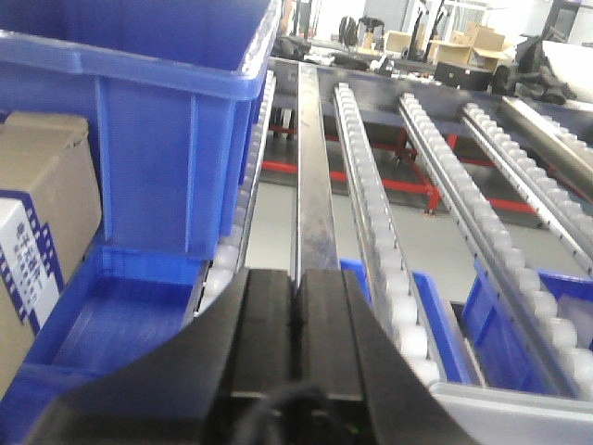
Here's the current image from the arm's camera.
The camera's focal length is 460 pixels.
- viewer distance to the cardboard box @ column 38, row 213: 286 mm
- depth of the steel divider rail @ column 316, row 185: 559 mm
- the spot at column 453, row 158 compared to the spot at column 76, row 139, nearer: The spot at column 76, row 139
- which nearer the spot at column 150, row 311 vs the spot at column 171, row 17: The spot at column 171, row 17
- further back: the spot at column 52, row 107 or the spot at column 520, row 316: The spot at column 520, row 316
